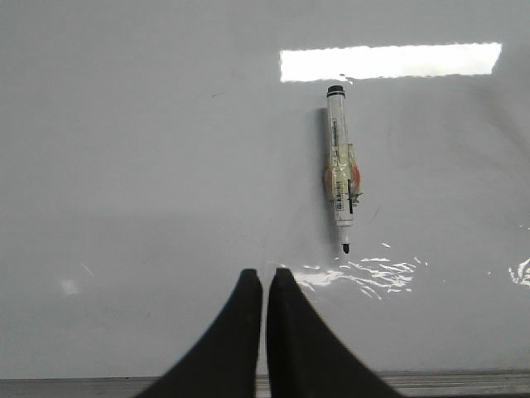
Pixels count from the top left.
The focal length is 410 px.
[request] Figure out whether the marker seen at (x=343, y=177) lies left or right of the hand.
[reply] Right.
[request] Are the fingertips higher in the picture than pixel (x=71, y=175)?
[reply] Nope.
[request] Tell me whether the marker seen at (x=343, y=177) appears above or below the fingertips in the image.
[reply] Above.
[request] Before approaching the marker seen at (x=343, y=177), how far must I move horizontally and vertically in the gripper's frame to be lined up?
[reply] Right by 6.5cm, down by 3.9cm.
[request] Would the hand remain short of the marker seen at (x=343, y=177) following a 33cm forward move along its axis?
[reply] Nope.
